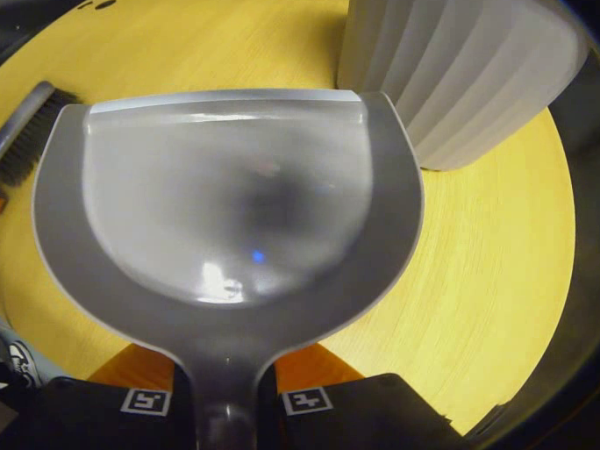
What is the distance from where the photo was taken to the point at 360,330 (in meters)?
0.23

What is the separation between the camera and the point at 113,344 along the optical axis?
0.19m

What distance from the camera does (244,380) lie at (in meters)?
0.09

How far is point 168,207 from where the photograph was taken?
138mm

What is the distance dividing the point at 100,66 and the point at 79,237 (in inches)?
13.94

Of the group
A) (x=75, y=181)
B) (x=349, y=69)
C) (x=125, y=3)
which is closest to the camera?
(x=75, y=181)

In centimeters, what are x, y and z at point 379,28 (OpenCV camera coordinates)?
(6.6, -13.9, 13.8)

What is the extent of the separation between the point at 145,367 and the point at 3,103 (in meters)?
0.56

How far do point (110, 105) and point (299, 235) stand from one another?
145mm

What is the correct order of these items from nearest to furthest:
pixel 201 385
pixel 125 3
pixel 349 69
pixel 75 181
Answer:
pixel 201 385 → pixel 75 181 → pixel 349 69 → pixel 125 3

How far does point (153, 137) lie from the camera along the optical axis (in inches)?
5.37

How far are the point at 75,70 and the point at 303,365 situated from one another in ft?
1.63

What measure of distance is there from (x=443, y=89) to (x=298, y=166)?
11.2 cm

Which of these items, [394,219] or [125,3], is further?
[125,3]

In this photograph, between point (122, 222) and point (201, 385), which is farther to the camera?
point (122, 222)

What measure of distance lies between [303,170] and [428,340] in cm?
22.3

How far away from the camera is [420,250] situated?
0.26m

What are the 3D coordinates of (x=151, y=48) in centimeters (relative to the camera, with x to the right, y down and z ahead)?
(-19.4, -28.8, 28.3)

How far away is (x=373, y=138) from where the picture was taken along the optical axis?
0.541 feet

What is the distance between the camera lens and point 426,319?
9.40 inches

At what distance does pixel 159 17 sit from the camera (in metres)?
0.31

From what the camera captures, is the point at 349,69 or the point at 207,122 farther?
the point at 349,69

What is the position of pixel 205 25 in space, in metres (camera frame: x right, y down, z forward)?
(-0.118, -0.346, 0.307)
